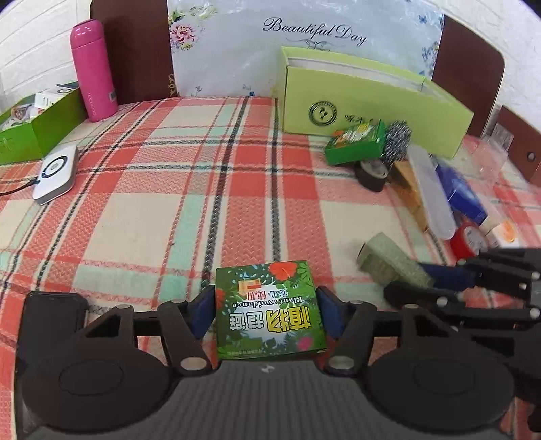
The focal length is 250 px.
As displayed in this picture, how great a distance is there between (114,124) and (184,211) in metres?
0.249

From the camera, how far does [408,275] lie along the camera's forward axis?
15.2 centimetres

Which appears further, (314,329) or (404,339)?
(314,329)

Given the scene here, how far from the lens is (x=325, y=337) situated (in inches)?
4.88

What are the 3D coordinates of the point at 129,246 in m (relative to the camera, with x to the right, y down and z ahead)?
(-0.110, 0.014, 0.180)

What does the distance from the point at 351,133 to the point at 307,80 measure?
7.7 centimetres

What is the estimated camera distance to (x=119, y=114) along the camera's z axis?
34.4 centimetres

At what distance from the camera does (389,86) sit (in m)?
0.233

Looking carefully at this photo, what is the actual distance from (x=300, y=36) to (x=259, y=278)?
0.385 metres

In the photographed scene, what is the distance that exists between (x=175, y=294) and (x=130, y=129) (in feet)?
0.891

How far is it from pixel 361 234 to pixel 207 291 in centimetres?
13.7

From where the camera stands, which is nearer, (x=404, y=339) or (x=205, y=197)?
(x=404, y=339)

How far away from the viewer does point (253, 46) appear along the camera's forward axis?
33.0cm

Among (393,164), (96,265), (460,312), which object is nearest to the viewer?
(460,312)

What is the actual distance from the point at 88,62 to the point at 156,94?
0.499 feet

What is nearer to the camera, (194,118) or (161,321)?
(161,321)

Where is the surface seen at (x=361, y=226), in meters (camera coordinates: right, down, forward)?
(0.082, -0.002, 0.209)

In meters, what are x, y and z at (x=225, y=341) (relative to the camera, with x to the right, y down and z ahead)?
(-0.022, 0.059, 0.122)

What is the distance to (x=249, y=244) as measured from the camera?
7.51 inches

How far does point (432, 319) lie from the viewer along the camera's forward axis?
7.5cm

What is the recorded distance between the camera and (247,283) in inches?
5.59

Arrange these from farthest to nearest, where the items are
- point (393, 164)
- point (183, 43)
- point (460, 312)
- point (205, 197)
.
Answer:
1. point (183, 43)
2. point (393, 164)
3. point (205, 197)
4. point (460, 312)

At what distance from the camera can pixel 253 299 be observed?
0.136 meters
